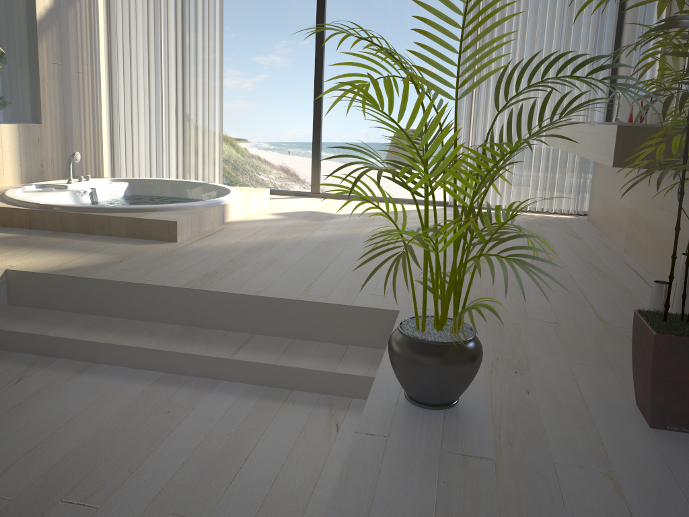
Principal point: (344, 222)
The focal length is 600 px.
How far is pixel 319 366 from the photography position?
226cm

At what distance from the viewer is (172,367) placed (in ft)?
7.71

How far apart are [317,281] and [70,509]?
144 centimetres

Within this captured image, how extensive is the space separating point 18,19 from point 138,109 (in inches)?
49.2

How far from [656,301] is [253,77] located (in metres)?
13.5

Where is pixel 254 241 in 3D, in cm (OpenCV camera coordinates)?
(-54, 11, 357)

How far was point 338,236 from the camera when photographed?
381 cm

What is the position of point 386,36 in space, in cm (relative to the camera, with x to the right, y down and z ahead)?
(106, -470, 1504)

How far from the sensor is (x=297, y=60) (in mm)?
15081

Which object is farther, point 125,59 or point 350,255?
point 125,59

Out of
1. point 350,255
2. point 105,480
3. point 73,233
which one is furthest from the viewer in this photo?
point 73,233

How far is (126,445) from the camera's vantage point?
1847 millimetres

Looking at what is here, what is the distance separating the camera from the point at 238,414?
2064 mm

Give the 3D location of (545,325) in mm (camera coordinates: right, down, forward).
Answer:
(779, 398, 2309)

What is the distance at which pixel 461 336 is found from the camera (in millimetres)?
1573

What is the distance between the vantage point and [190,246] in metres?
3.36

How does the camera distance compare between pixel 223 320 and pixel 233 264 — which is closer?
pixel 223 320

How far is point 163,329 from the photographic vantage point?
2.56 m

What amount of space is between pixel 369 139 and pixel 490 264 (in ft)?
46.9

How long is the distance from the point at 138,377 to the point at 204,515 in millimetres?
898

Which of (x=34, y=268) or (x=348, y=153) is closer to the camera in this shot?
(x=34, y=268)

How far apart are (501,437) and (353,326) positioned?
3.41 ft

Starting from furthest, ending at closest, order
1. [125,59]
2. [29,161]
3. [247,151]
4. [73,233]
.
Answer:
[247,151], [125,59], [29,161], [73,233]
